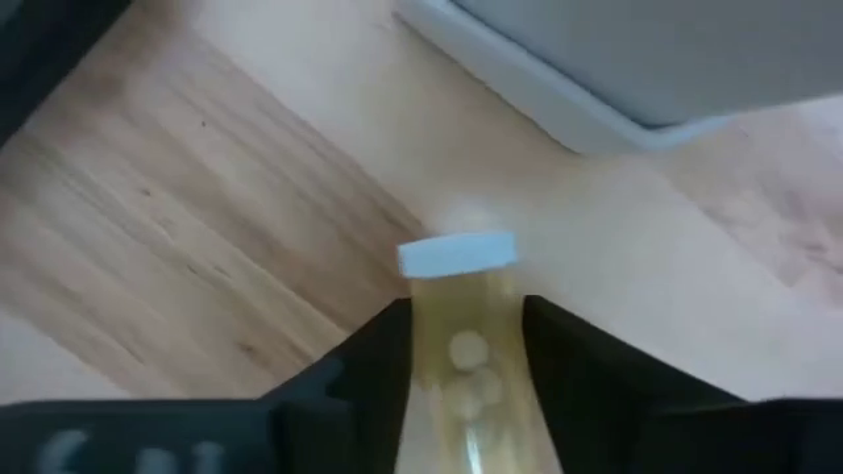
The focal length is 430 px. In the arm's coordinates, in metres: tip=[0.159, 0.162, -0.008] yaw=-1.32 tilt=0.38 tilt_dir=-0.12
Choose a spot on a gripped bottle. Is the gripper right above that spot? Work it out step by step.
Gripped bottle: pixel (461, 356)
Going straight down, the gripper lands at: (465, 315)
Gap right in the picture ≈ -0.002 m
Gap up in the picture ≈ -0.011 m
Picture right, in the arm's axes = (cos(yaw), sin(yaw)) = (cos(-1.32), sin(-1.32)) = (0.248, -0.969)
Picture up, in the arm's axes = (-sin(yaw), cos(yaw)) = (0.969, 0.248)
Move = gap right × picture right + gap up × picture up = -0.002 × (0.248, -0.969) + (-0.011) × (0.969, 0.248) = (-0.011, -0.001) m
Goal = tip + move = (0.159, 0.162) + (-0.011, -0.001) = (0.148, 0.161) m
Distance to move = √((-0.011)² + (-0.001)²) = 0.011 m
Lined up (within 0.02 m)? 0.011 < 0.02, so yes
